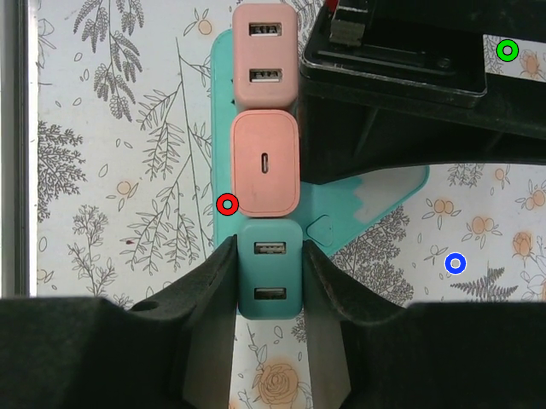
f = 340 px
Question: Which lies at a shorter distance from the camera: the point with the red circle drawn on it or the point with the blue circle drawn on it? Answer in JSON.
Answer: {"value": "point with the red circle drawn on it"}

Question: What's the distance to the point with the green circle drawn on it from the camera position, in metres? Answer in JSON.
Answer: {"value_m": 0.253}

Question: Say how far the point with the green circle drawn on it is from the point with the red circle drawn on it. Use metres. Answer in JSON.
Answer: {"value_m": 0.247}

